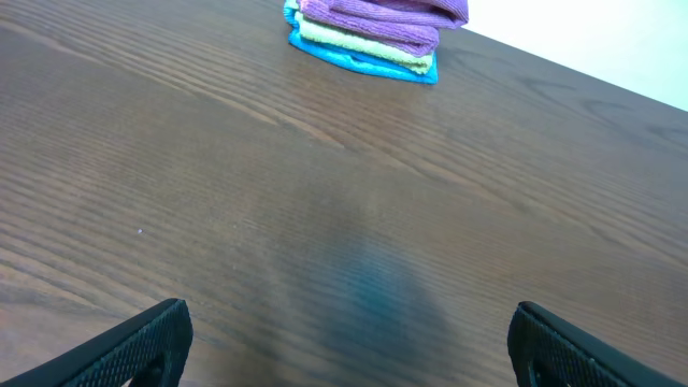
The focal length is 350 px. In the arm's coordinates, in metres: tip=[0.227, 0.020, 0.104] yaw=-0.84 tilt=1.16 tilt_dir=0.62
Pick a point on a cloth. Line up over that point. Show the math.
Cloth: pixel (318, 32)
Where the gripper would land: below the picture
Error right in the picture ≈ -0.009 m
Error up in the picture ≈ 0.322 m
Picture right, in the arm's axes = (cos(yaw), sin(yaw)) = (cos(-0.84), sin(-0.84)) = (0.667, -0.745)
Picture up, in the arm's axes = (-sin(yaw), cos(yaw)) = (0.745, 0.667)
Move = error right · picture right + error up · picture up = -0.009 · (0.667, -0.745) + 0.322 · (0.745, 0.667) = (0.234, 0.221) m
Goal = tip + move = (0.227, 0.020) + (0.234, 0.221) = (0.461, 0.241) m
Distance to move = √(0.234² + 0.221²) = 0.322 m
Lined up to begin with (within 0.02 m)? 0.322 ≥ 0.02, so no
